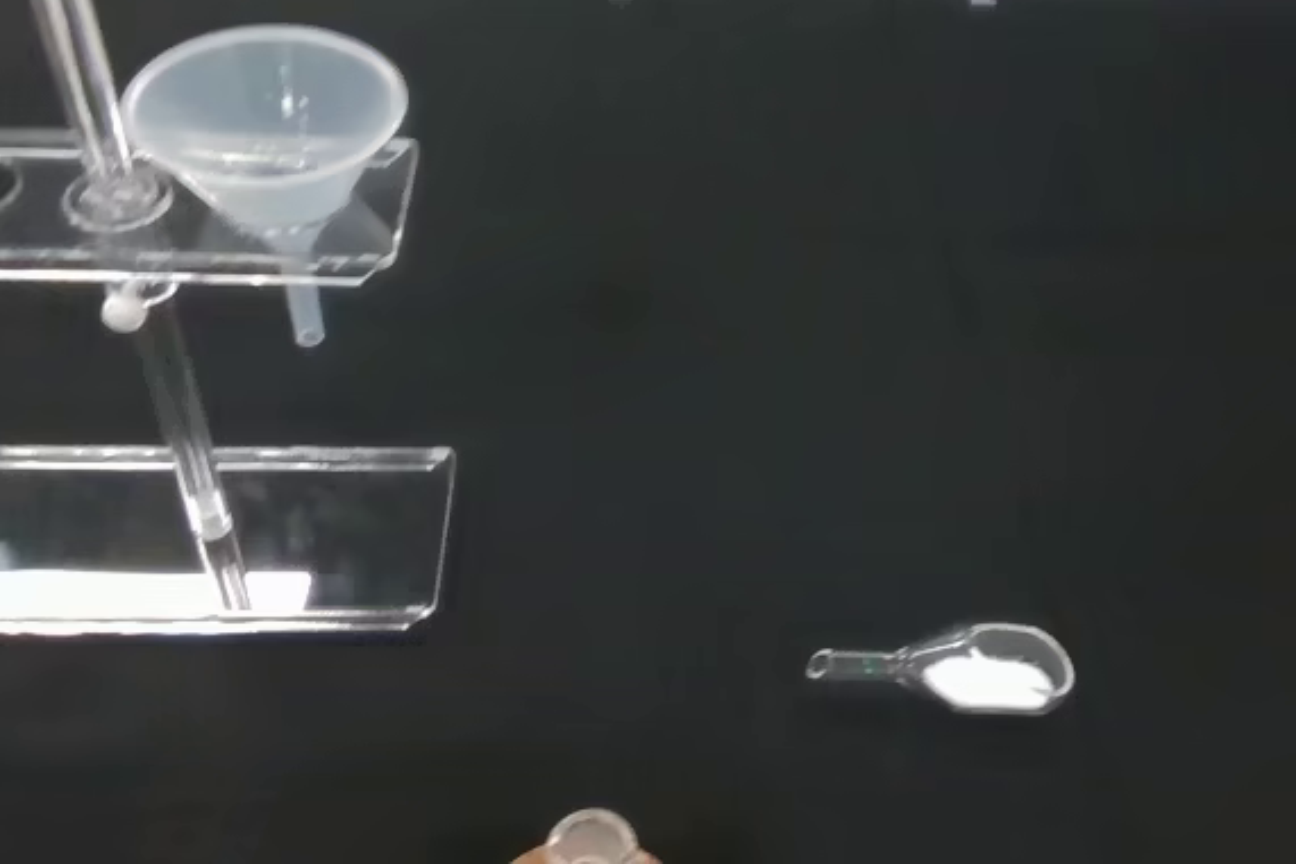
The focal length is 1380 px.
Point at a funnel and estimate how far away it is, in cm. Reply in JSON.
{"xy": [266, 116], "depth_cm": 49.7}
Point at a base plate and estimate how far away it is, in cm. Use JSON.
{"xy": [341, 524], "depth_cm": 62.2}
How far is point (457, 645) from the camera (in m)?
0.578
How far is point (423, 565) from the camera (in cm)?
60.7
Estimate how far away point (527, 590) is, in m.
0.601
